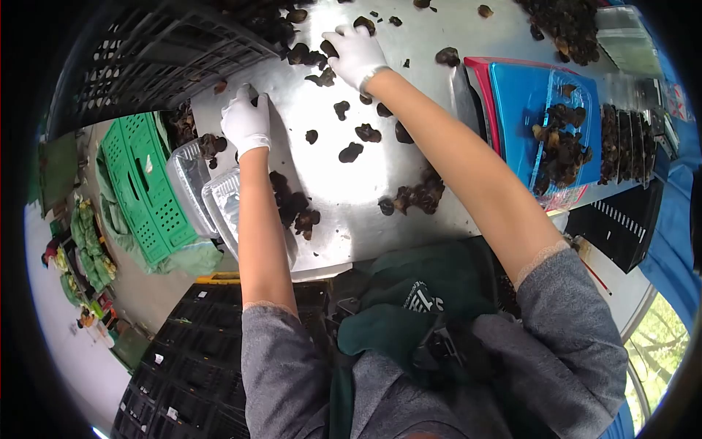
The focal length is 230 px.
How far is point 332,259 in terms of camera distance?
1.594 ft

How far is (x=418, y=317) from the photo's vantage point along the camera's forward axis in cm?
23.4

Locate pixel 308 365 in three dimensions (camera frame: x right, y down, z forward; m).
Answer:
(-0.069, 0.167, 0.219)

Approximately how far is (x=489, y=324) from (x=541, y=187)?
24.5 cm

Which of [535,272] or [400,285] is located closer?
[535,272]

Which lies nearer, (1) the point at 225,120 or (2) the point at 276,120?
(1) the point at 225,120

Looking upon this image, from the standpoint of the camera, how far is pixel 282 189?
418 millimetres

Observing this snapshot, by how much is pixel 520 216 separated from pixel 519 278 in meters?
0.062

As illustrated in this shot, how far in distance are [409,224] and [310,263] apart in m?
0.235

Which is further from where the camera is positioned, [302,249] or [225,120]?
[302,249]

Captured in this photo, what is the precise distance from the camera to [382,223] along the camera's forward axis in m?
0.447

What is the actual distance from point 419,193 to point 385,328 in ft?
0.865

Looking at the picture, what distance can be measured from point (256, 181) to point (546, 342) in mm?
396

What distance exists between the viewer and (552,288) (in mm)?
139

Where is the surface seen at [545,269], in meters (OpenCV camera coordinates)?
(0.158, 0.041, 0.149)

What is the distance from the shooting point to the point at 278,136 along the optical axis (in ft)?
1.235

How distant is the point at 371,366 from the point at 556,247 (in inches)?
8.89

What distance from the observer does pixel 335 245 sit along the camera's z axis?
0.470m

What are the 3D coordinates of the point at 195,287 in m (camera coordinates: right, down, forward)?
(-1.411, 0.527, 1.395)

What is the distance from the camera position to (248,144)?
0.932 feet

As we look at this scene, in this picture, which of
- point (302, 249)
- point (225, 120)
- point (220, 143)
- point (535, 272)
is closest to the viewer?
point (535, 272)

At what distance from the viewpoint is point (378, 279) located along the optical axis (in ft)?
1.350

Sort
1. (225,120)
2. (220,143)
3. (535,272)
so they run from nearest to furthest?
(535,272) < (225,120) < (220,143)
